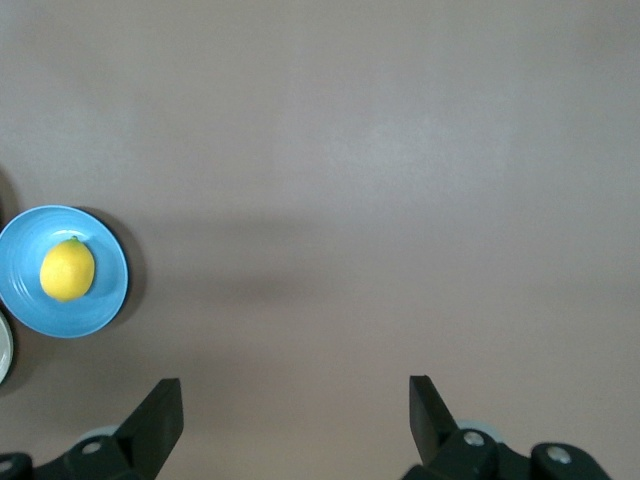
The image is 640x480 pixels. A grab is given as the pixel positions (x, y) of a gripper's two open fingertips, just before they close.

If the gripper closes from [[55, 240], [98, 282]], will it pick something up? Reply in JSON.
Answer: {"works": true}

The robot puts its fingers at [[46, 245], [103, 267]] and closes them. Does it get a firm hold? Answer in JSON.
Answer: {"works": true}

